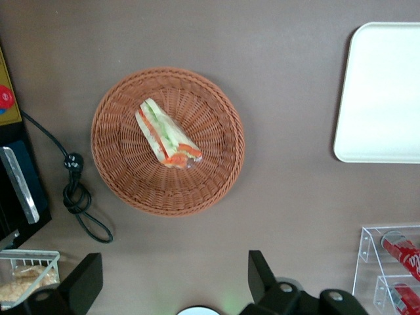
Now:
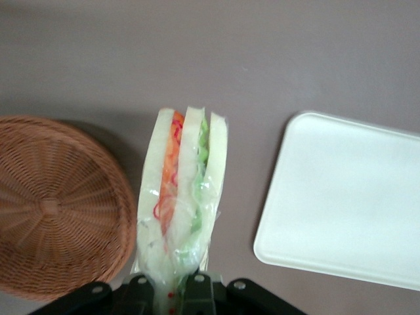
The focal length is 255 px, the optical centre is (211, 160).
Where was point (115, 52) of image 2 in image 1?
[202, 7]
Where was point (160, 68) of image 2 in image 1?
[239, 13]
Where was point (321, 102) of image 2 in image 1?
[378, 11]
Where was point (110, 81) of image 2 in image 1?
[201, 33]
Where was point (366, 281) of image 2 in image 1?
out of view
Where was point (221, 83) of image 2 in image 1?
[290, 15]
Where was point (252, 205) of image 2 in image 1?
[328, 114]
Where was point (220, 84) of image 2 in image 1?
[289, 16]
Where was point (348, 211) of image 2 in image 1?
[412, 105]
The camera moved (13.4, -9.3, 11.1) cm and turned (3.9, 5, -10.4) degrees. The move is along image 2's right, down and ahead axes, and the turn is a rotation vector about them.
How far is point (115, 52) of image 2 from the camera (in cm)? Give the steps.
Same point in image 1: (202, 7)
Lens distortion: small
Without the rotation = (202, 7) rotated by (-3.9, -5, 10.4) degrees = (206, 28)
Parallax in x = 206 - 115 = 91 px
Pixels from centre = 206 - 211 = -5 px
Depth = (focal length × move right - pixels from centre × move ahead) / parallax = (255 × 13.4 - (-5) × 11.1) / 91 = (3417 - (-55.5)) / 91 = 3472.5 / 91 = 38.2 cm
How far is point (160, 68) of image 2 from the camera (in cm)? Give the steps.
Same point in image 1: (239, 13)
Lens distortion: small
Without the rotation = (239, 13) rotated by (-3.9, -5, 10.4) degrees = (240, 42)
Parallax in x = 240 - 160 = 80 px
Pixels from centre = 240 - 211 = 29 px
Depth = (focal length × move right - pixels from centre × move ahead) / parallax = (255 × 13.4 - 29 × 11.1) / 80 = (3417 - 321.9) / 80 = 3095.1 / 80 = 38.7 cm
